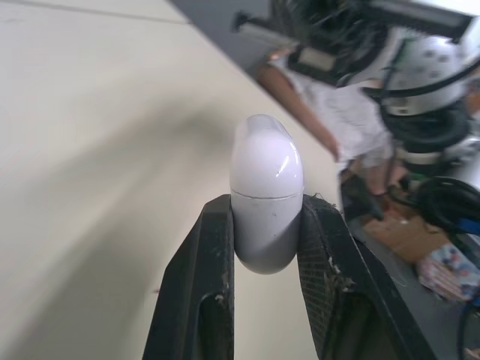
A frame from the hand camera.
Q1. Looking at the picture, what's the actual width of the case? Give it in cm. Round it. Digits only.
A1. 2

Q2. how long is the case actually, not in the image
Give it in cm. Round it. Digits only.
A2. 5

